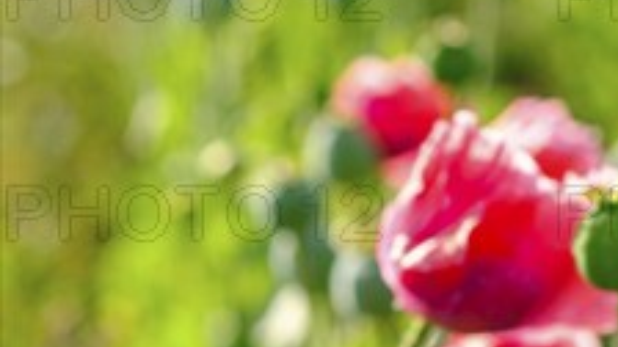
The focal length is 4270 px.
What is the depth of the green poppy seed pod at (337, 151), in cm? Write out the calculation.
Edges: (304, 154), (377, 155)
True size ≈ 2.7 cm
Apparent size = sqrt((377 - 304)^2 + (155 - 154)^2) = 73 px
Distance from the camera = focal length * true size / apparent size = 4270 * 2.7 / 73 = 157.9 cm
